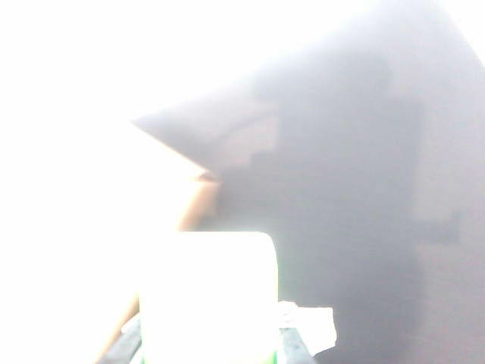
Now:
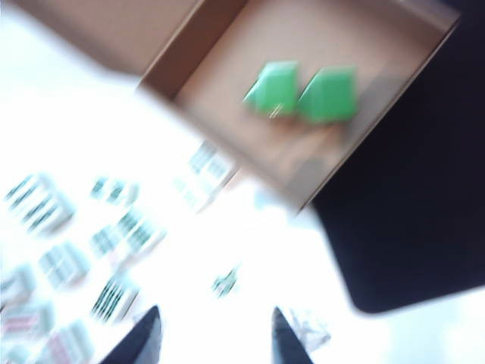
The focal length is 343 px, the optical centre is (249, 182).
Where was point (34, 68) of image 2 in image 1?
out of view
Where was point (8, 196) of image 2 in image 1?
out of view
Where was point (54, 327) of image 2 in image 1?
out of view
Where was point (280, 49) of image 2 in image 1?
out of view
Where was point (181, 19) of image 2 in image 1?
out of view
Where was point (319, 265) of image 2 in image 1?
out of view
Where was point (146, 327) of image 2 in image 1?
on the gripper
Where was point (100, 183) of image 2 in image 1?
out of view
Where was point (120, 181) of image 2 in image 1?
out of view
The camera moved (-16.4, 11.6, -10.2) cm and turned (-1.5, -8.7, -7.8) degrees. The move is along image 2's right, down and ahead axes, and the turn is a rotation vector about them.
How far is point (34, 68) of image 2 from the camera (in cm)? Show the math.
In image 1: out of view, so can't triangulate
Depth by eye ≈ 41.2 cm
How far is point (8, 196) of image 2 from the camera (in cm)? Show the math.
In image 1: out of view, so can't triangulate
Depth by eye ≈ 38.3 cm
